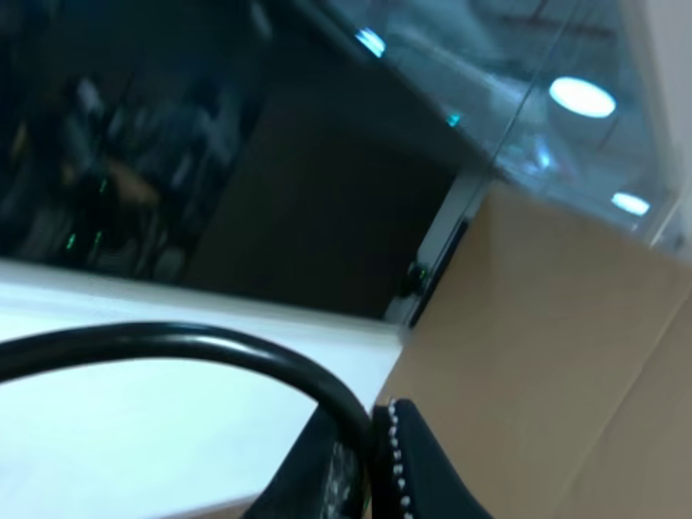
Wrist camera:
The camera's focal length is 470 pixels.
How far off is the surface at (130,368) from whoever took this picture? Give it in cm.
~60.7 centimetres
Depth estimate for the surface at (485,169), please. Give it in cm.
~102.1 centimetres
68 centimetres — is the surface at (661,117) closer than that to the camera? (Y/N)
N
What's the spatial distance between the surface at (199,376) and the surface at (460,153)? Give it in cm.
~66.9 centimetres
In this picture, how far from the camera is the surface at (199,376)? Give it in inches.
~27.2 inches
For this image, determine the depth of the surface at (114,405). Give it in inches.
~24.3 inches
